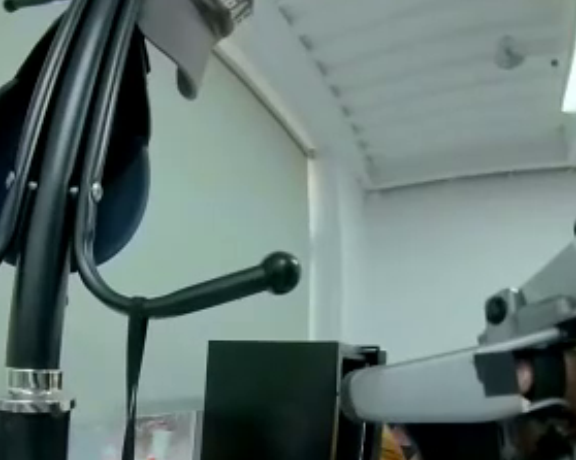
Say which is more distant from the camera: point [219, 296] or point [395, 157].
point [395, 157]

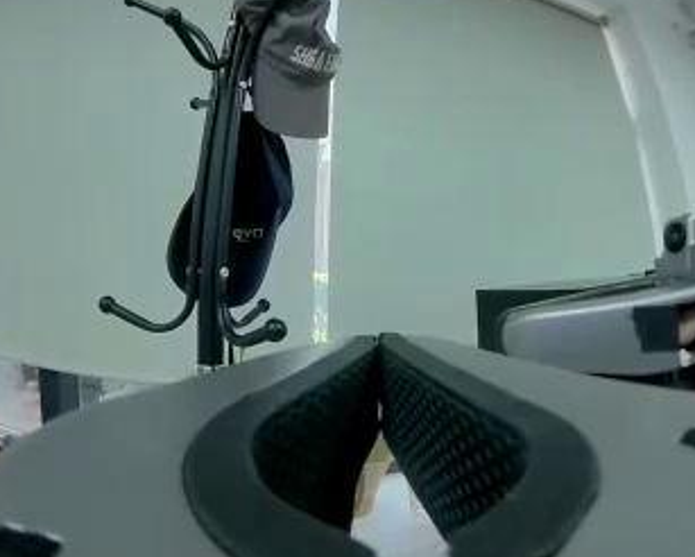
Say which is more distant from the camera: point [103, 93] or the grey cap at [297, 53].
point [103, 93]

